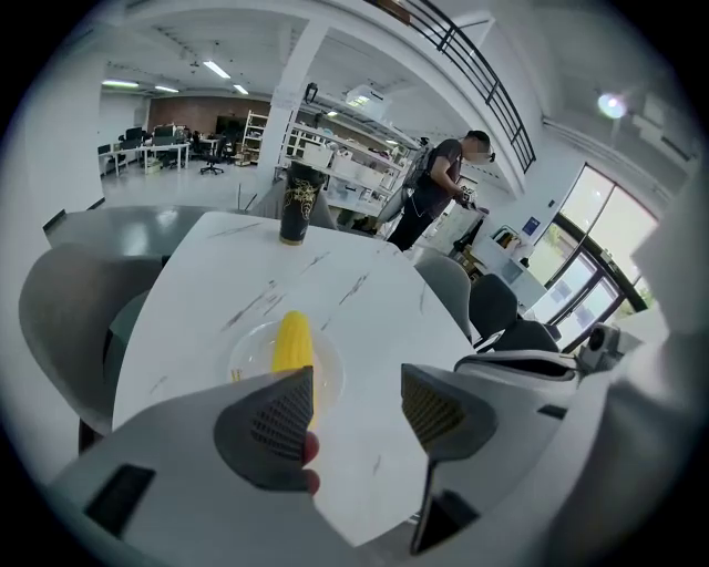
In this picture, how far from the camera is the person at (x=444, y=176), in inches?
Looks like 37.6 inches.

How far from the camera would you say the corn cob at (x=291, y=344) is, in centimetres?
Looks like 19.3 centimetres.

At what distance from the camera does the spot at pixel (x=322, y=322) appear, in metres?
I'd say 0.287 metres.

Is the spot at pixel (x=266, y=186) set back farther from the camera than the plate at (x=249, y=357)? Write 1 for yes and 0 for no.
1

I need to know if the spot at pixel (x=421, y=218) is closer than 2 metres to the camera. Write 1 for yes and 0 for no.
1

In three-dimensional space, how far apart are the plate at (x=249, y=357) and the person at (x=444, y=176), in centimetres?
Roughly 136.9 centimetres in a straight line.

